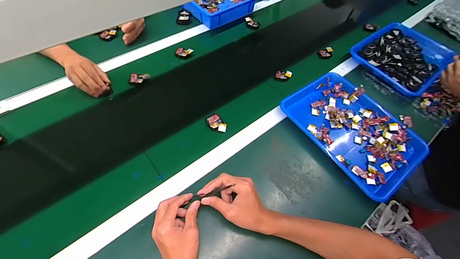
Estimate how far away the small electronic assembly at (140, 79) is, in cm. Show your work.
Edges: (129, 77), (149, 77)
True size ~ 5.9 cm
Size in pixels = 149 - 129 = 20 px
Focal length ~ 220 px
Depth = focal length * true size / size in pixels = 220 * 5.9 / 20 = 64.9 cm
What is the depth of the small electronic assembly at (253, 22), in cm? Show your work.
Edges: (245, 18), (258, 27)
True size ~ 6.4 cm
Size in pixels = sqrt((258 - 245)**2 + (27 - 18)**2) = 16 px
Depth = focal length * true size / size in pixels = 220 * 6.4 / 16 = 88.0 cm
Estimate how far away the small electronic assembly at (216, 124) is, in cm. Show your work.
Edges: (210, 116), (224, 132)
True size ~ 5.8 cm
Size in pixels = sqrt((224 - 210)**2 + (132 - 116)**2) = 21 px
Depth = focal length * true size / size in pixels = 220 * 5.8 / 21 = 60.8 cm
